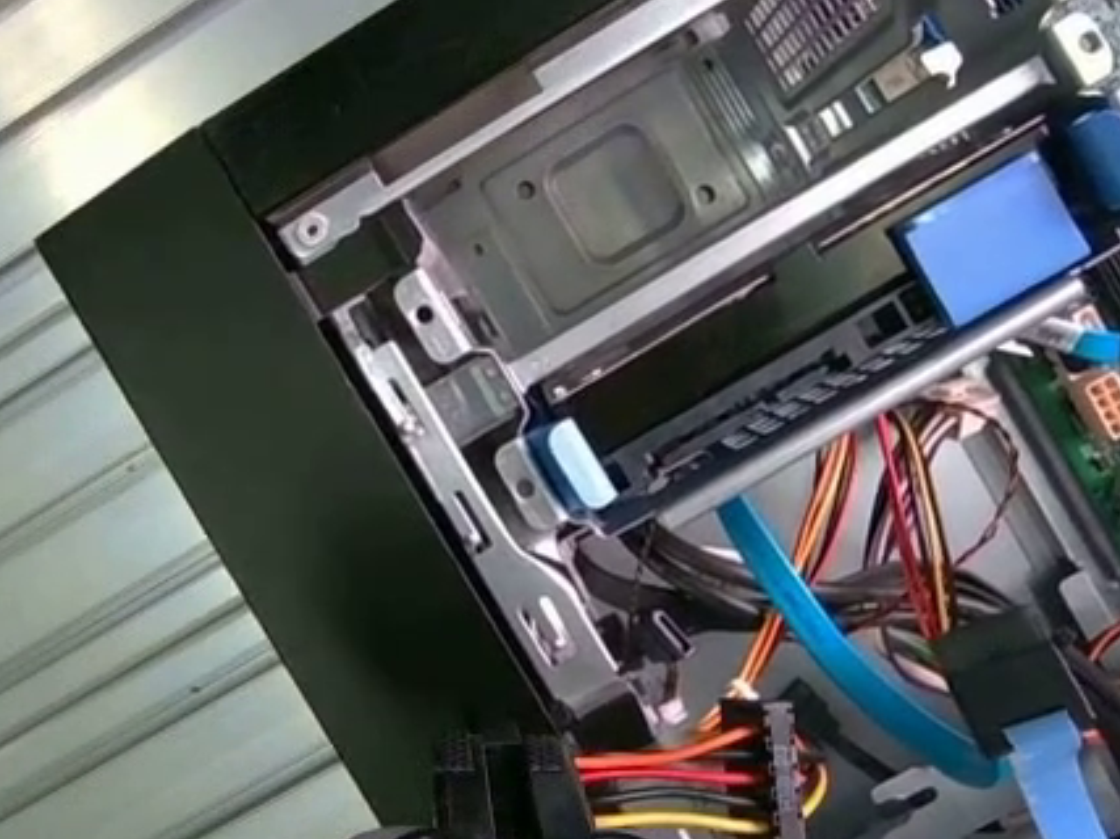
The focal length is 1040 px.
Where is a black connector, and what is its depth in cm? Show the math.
Pixel: (1005, 669)
Endpoints: (960, 705), (1063, 659)
Apparent size = √((1063 − 960)² + (705 − 659)²) = 113 px
True size ≈ 1.4 cm
Distance = focal length × true size / apparent size = 1040 × 1.4 / 113 = 12.9 cm
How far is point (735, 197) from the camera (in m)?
0.333
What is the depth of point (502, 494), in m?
0.192
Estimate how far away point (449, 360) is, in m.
0.189
